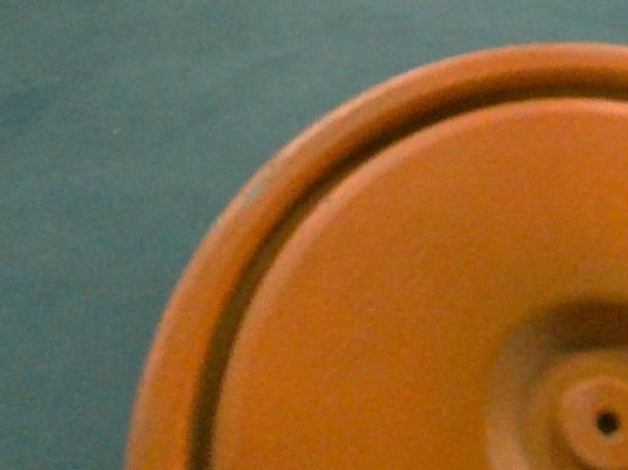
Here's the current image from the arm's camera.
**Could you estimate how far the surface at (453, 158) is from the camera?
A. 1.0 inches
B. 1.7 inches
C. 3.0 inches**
C

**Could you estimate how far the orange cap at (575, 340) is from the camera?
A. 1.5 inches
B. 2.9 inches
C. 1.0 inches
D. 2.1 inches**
B

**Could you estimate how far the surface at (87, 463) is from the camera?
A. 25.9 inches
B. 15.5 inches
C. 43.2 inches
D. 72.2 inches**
B

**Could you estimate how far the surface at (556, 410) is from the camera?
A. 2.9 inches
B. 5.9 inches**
A

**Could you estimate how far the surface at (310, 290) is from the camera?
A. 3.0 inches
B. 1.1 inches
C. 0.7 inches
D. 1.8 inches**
A

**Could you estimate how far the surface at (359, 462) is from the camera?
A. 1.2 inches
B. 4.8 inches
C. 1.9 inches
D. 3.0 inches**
D

